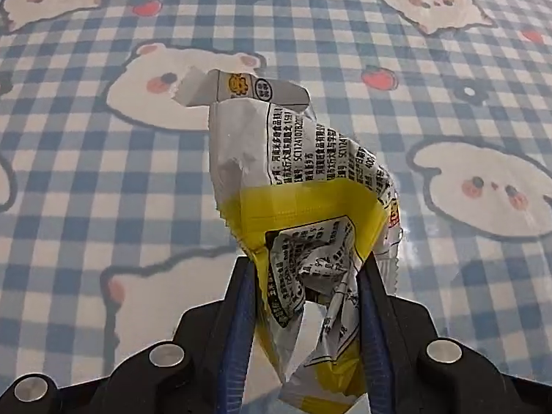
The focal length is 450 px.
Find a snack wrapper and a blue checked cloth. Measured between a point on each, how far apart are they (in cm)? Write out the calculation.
Snack wrapper: pixel (308, 203), depth ~ 11.5 cm
Blue checked cloth: pixel (27, 216), depth ~ 21.1 cm
Gap in the image plane ~ 15.1 cm
Depth gap = 21.1 - 11.5 = 9.6 cm
Distance = sqrt(gap in the image plane**2 + depth gap**2) = sqrt(15.1**2 + 9.6**2) = 17.9 cm
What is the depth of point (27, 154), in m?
0.23
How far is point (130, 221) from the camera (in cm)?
21.9
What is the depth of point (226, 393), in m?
0.07
